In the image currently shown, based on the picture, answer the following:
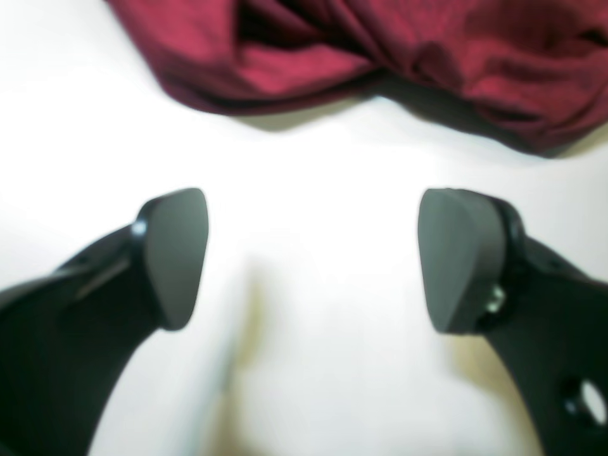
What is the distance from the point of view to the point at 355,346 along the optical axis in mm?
145

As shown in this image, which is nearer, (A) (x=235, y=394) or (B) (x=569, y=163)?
(A) (x=235, y=394)

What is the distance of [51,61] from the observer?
16.9 cm

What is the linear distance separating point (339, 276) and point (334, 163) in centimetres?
5.6

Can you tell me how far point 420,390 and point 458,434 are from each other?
22 millimetres

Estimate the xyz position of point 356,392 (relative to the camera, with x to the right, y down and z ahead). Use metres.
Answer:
(0.022, 0.067, 0.139)

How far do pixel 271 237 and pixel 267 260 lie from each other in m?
0.011

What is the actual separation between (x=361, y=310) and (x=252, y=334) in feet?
0.156

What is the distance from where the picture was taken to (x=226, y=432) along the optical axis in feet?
0.427

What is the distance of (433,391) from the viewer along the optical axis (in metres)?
0.141

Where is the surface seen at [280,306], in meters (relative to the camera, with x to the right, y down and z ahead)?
(-0.010, 0.034, 0.147)

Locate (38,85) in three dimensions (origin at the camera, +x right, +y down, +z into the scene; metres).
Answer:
(-0.124, -0.066, 0.165)

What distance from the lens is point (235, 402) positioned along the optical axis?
0.438 feet

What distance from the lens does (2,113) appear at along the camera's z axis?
0.522 feet

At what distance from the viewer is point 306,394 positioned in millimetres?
137

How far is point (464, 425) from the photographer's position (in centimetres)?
13.8

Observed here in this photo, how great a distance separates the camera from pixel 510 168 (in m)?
0.181

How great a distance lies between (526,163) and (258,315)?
16.3 cm
